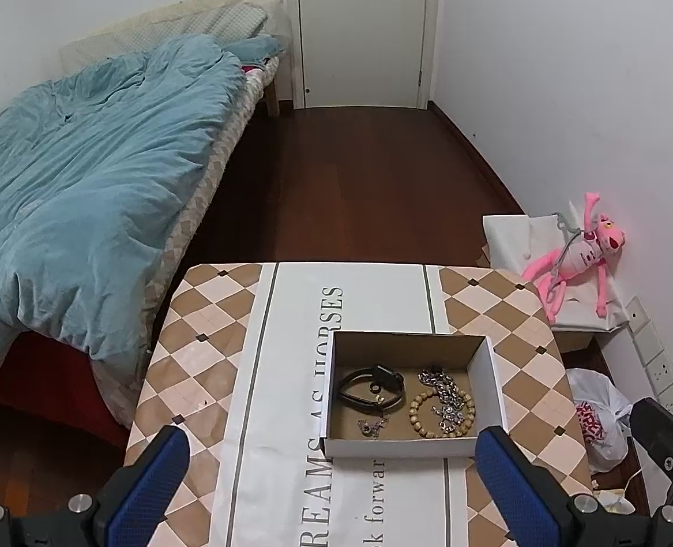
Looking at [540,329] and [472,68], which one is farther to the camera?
[472,68]

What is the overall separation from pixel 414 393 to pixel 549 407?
0.614 ft

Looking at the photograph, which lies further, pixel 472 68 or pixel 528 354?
pixel 472 68

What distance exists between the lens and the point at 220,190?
1.56 meters

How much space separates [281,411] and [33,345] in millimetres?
432

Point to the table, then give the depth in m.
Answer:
(211, 371), 0.414 m

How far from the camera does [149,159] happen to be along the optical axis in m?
0.59

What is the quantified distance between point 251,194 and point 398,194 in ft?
2.10

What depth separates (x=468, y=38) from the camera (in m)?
1.51

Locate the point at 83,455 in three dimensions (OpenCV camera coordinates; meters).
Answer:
(-0.701, 0.469, 0.690)

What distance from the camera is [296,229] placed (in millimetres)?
1337

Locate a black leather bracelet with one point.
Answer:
[373,387]

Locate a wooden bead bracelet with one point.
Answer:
[422, 415]

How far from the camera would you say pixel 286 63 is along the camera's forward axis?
2.05m

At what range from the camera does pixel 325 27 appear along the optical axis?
6.181 ft

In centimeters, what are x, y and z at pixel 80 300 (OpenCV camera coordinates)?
(-33.2, 2.2, 37.3)

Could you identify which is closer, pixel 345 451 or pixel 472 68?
pixel 345 451

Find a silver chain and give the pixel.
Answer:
(445, 389)

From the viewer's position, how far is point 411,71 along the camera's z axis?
6.976ft

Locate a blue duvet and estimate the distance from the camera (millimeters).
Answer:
(56, 210), 411 millimeters

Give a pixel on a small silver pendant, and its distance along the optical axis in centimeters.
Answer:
[370, 426], 36.1 centimeters

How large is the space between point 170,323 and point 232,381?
14.0 centimetres

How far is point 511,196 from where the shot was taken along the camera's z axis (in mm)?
1407
